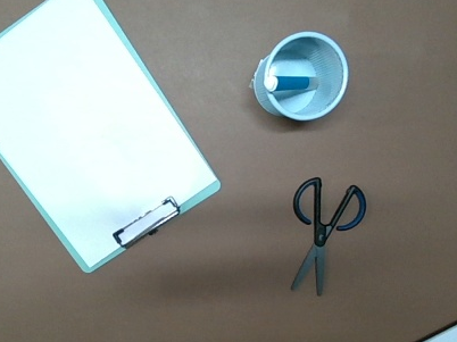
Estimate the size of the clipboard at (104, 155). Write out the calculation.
Physical size ≈ 30.9 cm
Edge pixels: (12, 25), (157, 229)
Apparent size = √((157 - 12)² + (229 - 25)²) = 250 px
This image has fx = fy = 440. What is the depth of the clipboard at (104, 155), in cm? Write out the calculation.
Distance = focal length × physical size / apparent size = 440 × 30.9 / 250 = 54.4 cm
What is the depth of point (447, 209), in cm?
59.8
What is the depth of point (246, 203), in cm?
59.0
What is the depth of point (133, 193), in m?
0.580
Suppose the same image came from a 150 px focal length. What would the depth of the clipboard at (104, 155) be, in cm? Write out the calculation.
Distance = focal length × physical size / apparent size = 150 × 30.9 / 250 = 18.5 cm
